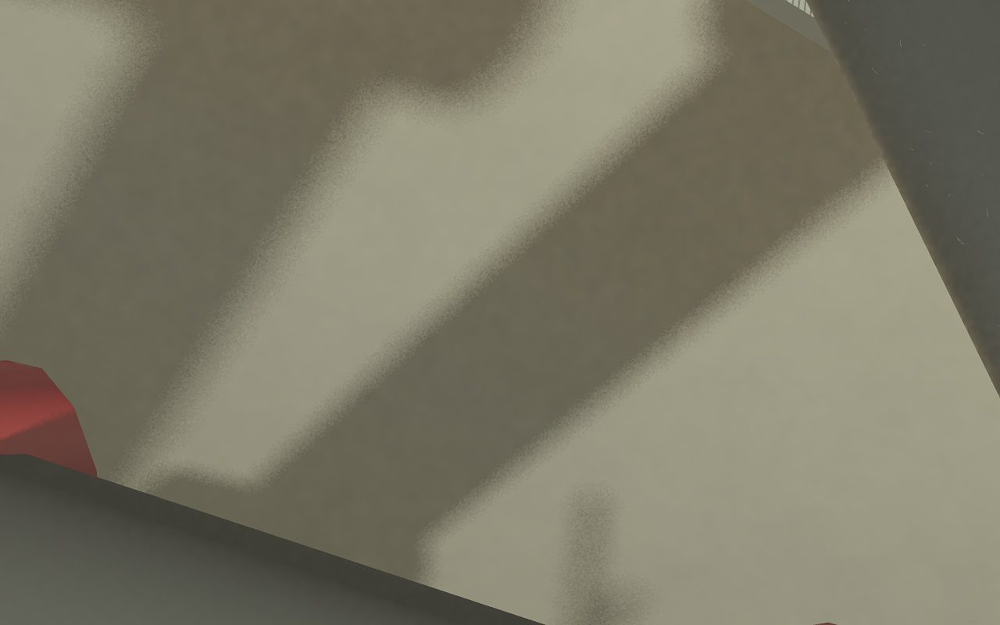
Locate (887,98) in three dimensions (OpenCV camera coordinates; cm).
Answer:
(13.5, -7.5, 86.7)

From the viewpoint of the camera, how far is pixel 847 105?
1359 mm

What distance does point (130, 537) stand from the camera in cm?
68.7

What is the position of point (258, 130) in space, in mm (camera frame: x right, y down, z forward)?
(-139, -105, 1435)

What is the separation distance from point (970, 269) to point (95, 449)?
94.1cm

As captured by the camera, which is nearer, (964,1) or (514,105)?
(964,1)

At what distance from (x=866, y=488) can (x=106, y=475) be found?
505 millimetres

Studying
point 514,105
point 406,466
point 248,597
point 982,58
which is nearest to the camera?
point 248,597

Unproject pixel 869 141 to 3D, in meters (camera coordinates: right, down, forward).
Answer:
(0.203, -0.094, 1.374)

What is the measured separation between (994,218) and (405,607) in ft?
0.857

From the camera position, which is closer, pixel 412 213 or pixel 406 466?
pixel 412 213

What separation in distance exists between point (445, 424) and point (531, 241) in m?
0.175

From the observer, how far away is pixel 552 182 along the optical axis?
1.430 m

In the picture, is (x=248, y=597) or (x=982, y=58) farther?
(x=982, y=58)

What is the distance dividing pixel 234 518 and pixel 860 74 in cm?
88.8

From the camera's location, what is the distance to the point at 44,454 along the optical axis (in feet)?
2.379

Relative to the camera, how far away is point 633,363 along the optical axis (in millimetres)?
1524

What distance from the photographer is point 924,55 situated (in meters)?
0.855

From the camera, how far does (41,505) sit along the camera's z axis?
695 millimetres

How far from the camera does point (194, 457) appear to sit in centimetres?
164.8

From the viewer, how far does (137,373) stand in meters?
1.598

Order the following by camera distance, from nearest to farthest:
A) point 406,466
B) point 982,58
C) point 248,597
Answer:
1. point 248,597
2. point 982,58
3. point 406,466

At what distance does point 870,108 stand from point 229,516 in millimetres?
889
